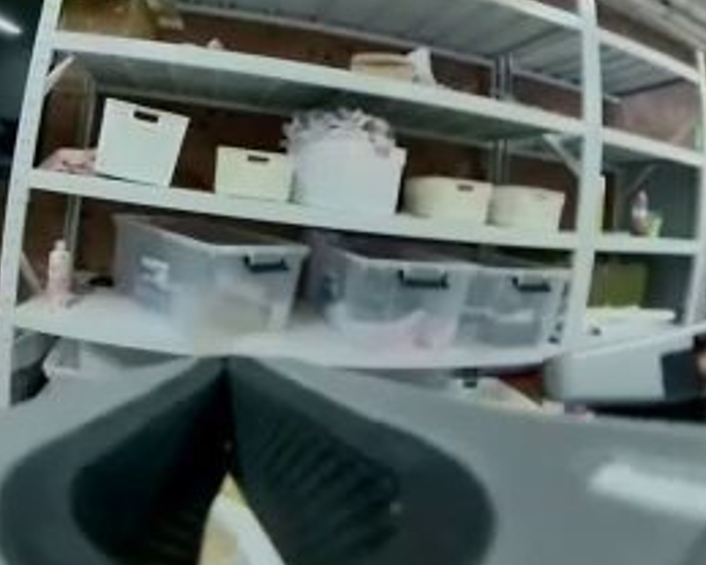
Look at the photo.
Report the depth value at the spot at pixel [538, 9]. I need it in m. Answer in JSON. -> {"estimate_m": 1.33}
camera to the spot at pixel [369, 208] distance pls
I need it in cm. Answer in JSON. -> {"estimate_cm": 127}
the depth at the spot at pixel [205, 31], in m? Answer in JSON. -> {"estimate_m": 1.44}
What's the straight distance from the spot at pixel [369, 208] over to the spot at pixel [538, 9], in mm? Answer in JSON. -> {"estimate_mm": 999}
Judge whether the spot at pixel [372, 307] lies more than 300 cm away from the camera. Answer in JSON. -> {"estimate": false}
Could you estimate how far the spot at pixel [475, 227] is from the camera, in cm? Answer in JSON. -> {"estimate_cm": 139}
